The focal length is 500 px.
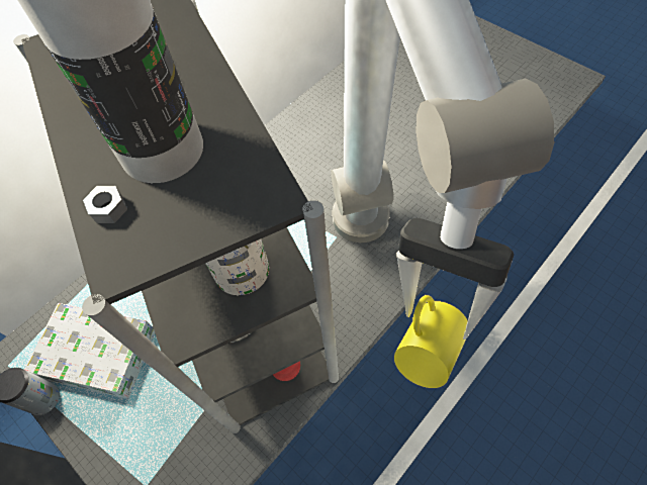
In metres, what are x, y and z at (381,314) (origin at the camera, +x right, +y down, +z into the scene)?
(0.126, 0.157, 1.086)

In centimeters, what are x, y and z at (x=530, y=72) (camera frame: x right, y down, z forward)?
(58.9, -48.5, 142.8)

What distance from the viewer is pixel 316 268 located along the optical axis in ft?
1.879

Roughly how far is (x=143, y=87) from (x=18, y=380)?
30.07 inches

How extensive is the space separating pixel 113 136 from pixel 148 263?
11.9 centimetres

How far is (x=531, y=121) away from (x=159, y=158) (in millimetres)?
372

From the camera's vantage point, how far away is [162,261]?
46.5 centimetres

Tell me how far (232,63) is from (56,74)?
93.0cm

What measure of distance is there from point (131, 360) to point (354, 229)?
0.548m

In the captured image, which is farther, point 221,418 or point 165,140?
point 221,418

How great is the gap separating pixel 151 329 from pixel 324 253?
0.663m

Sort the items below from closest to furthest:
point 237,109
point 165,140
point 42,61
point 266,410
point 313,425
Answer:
point 165,140, point 237,109, point 42,61, point 266,410, point 313,425

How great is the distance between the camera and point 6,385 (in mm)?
924

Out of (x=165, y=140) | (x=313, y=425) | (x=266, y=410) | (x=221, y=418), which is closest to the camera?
(x=165, y=140)

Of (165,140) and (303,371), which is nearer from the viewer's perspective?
(165,140)

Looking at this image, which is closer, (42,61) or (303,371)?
(42,61)

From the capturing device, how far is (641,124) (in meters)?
2.186

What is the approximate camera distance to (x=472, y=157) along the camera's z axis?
510mm

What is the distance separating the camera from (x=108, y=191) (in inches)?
19.17

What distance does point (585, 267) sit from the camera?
1.861 metres

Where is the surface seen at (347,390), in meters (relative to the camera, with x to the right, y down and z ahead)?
(0.080, 0.497, 1.680)

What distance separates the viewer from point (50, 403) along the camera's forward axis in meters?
1.000

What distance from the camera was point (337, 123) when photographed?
53.83 inches
